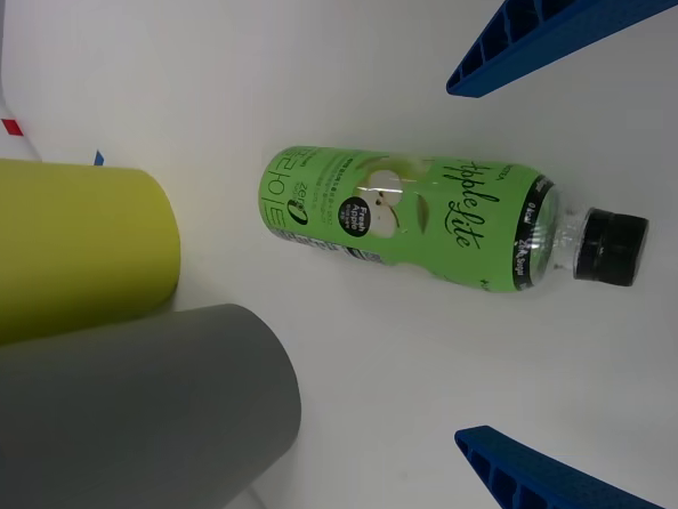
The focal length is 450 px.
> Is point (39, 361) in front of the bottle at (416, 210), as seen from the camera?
nope
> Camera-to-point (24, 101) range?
667 mm
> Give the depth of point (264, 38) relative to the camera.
336 mm
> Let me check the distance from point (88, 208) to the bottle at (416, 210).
318 mm
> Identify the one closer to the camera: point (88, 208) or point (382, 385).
point (382, 385)
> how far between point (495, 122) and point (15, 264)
356 mm
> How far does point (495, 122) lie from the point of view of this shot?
242 mm
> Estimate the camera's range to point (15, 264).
340 mm
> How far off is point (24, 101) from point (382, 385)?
690 mm
